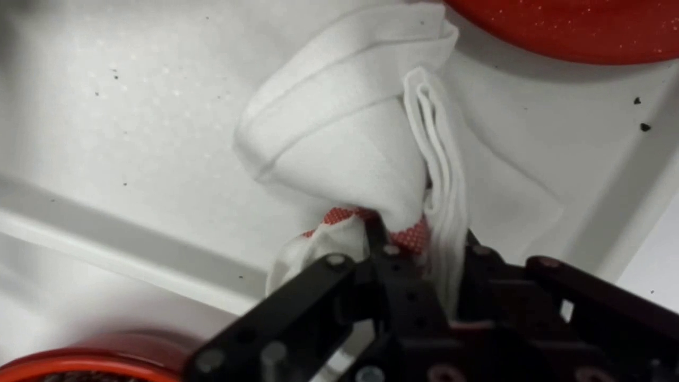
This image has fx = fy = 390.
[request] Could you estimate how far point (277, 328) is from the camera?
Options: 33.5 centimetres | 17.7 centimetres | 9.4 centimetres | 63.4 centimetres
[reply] 9.4 centimetres
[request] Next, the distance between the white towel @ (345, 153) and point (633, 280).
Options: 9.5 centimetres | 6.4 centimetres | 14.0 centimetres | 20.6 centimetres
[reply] 20.6 centimetres
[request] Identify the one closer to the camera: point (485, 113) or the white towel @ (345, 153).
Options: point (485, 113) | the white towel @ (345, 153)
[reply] the white towel @ (345, 153)
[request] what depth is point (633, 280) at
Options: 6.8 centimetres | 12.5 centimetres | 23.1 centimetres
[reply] 23.1 centimetres
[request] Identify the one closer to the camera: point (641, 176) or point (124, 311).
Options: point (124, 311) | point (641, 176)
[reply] point (641, 176)
